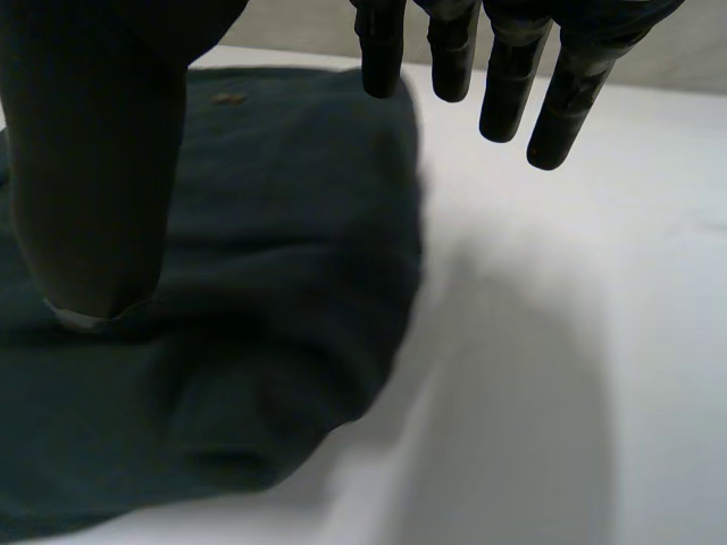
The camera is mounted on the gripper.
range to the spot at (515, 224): 272 millimetres
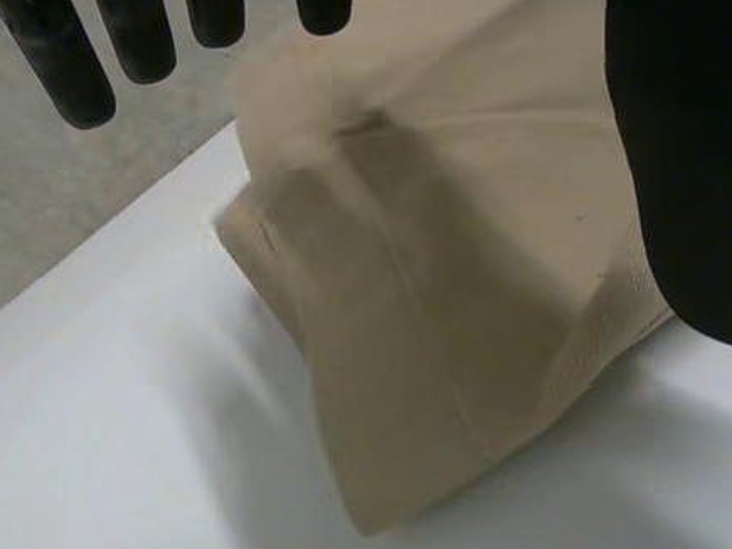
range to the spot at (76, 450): 289 millimetres
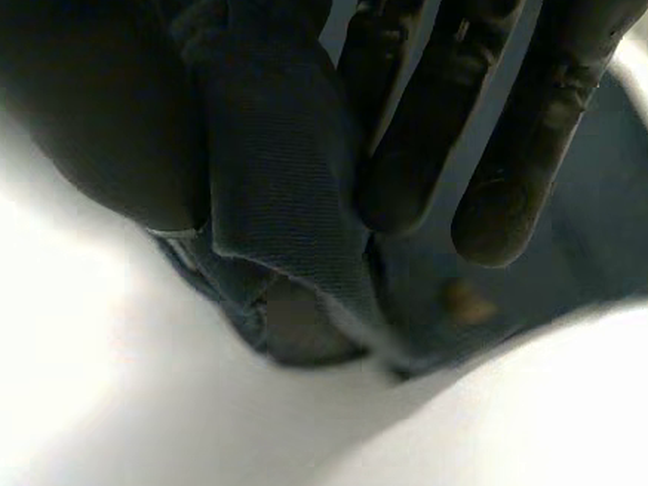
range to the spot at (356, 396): 202 millimetres
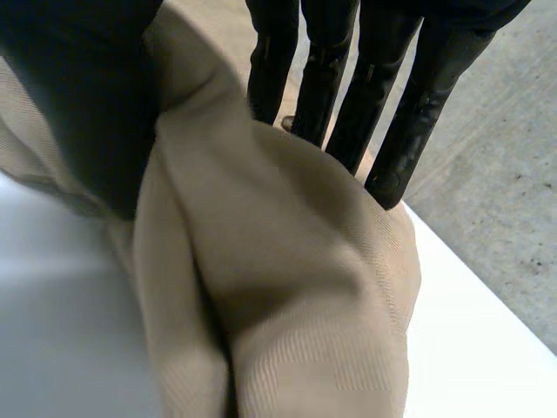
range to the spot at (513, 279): 526 millimetres
